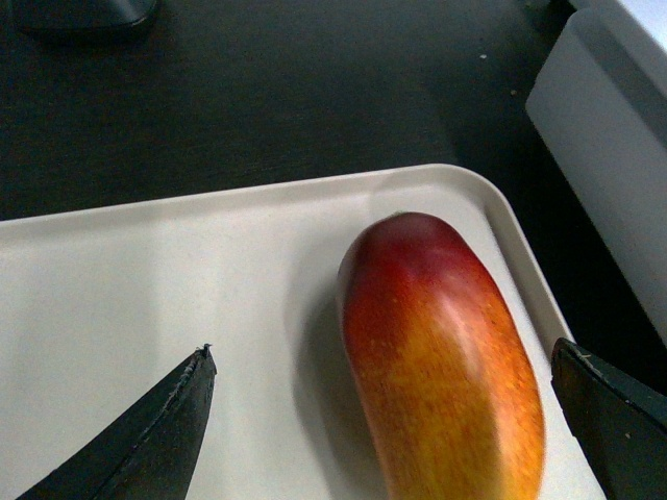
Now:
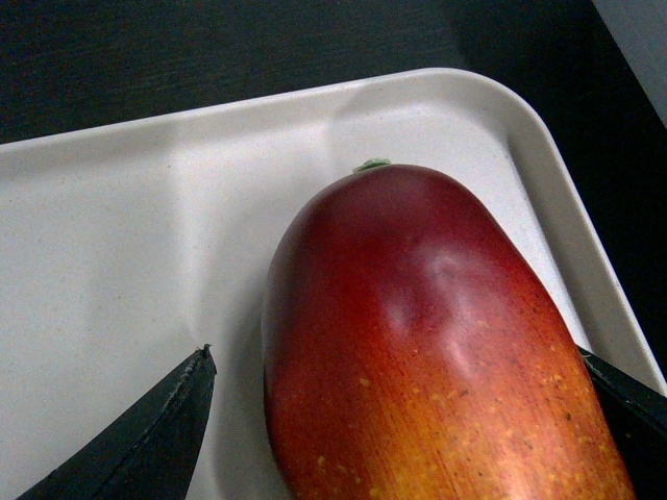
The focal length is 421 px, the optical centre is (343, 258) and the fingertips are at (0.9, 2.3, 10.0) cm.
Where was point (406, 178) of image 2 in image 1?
[421, 215]
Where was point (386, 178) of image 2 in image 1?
[407, 218]
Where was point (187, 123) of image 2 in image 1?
[285, 190]
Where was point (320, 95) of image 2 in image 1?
[364, 177]
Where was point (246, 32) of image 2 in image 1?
[318, 137]
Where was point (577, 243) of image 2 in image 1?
[527, 270]
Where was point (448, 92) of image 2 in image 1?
[446, 179]
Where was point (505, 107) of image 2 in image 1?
[482, 189]
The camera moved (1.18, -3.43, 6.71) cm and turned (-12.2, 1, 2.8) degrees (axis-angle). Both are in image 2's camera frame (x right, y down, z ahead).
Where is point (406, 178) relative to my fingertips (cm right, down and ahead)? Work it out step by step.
In image 1: (421, 215)
Lens distortion: small
Without the rotation = (421, 215) rotated by (12.2, -1, -2.8) degrees = (412, 117)
Disparity in y = 117 - 178 = -61 px
Pixels from centre = 117 - 258 = -141 px
Depth = (focal length * move down - pixels from centre * move ahead) / disparity = (421 * (-3.43) - (-141) * 6.71) / (-61) = (-1444.03 - (-946.11)) / (-61) = -497.92 / (-61) = 8.2 cm
Right of the camera = (x - centre x) * depth / focal length = (406 - 343) * 8.2 / 421 = 1.2 cm
Down from the camera = (y - centre y) * depth / focal length = (178 - 258) * 8.2 / 421 = -1.6 cm
From the fingertips = (right, down, depth) - fingertips = (1.2, -1.6, 8.2) - (0.9, 2.3, 10.0) = (0.3, -3.9, -1.8) cm
Between the fingers? no
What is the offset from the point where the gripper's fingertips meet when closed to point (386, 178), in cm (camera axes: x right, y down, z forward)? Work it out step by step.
In image 1: (407, 218)
Lens distortion: small
Without the rotation = (407, 218) rotated by (12.2, -1, -2.8) degrees = (398, 121)
Disparity in y = 121 - 178 = -57 px
Pixels from centre = 121 - 258 = -137 px
Depth = (focal length * move down - pixels from centre * move ahead) / disparity = (421 * (-3.43) - (-137) * 6.71) / (-57) = (-1444.03 - (-919.27)) / (-57) = -524.76 / (-57) = 9.2 cm
Right of the camera = (x - centre x) * depth / focal length = (386 - 343) * 9.2 / 421 = 0.9 cm
Down from the camera = (y - centre y) * depth / focal length = (178 - 258) * 9.2 / 421 = -1.7 cm
From the fingertips = (right, down, depth) - fingertips = (0.9, -1.7, 9.2) - (0.9, 2.3, 10.0) = (0.0, -4.0, -0.8) cm
Between the fingers? no
